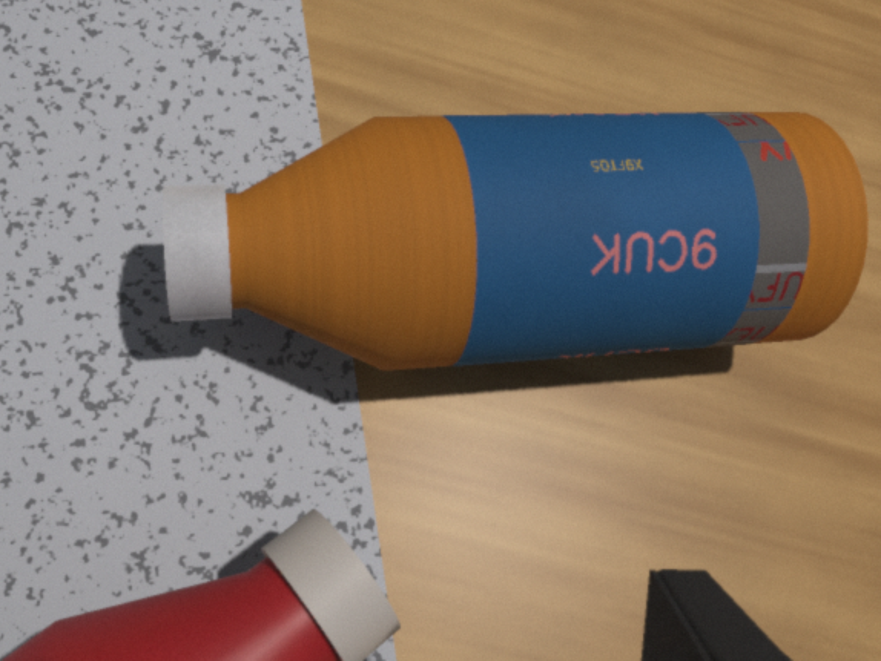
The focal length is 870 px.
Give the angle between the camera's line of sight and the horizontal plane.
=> 69°
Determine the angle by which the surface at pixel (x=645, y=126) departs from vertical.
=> 54°
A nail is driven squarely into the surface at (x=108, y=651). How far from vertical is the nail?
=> 48°
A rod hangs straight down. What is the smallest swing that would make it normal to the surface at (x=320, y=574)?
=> 17°
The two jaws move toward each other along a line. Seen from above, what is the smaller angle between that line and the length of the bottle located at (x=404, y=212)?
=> 7°
